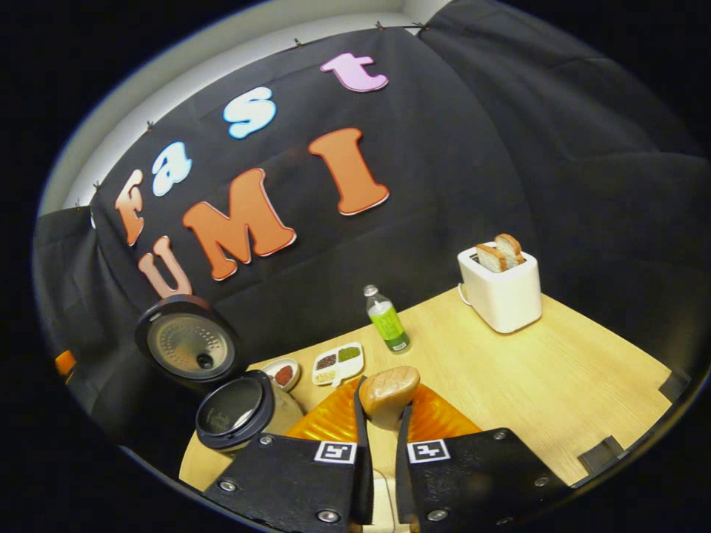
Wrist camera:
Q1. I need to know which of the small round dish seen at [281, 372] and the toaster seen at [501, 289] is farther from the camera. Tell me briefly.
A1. The small round dish is the more distant one.

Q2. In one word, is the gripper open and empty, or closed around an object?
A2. Closed

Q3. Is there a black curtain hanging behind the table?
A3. Yes, there is.

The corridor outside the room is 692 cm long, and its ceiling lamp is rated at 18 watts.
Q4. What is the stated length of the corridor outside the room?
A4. The corridor is stated to be 692 cm long.

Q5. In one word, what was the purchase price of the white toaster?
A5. Unknown

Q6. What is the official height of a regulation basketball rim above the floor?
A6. A regulation basketball rim stands 10 feet, or about 3.05 metres, above the floor.

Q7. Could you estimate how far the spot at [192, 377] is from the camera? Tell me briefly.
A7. Around 41.7 centimeters.

